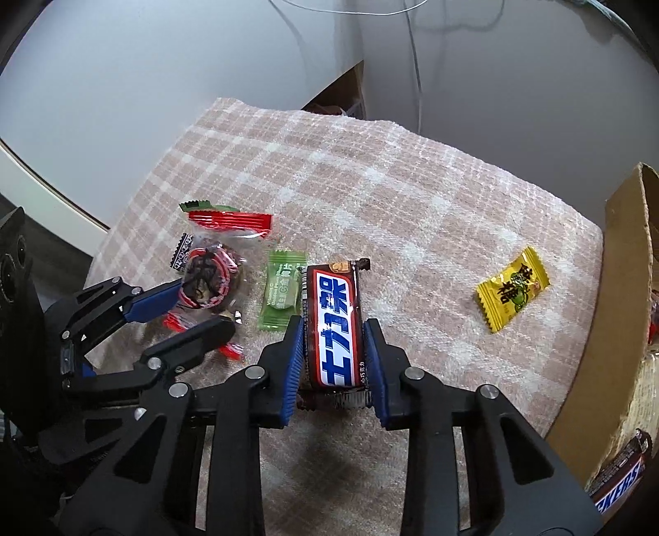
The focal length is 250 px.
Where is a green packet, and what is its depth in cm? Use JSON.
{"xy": [280, 306], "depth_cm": 13.8}
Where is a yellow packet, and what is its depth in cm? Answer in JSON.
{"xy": [504, 295], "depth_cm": 10.9}
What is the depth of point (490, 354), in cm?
10.6
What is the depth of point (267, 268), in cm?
15.3
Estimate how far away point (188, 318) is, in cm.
12.5
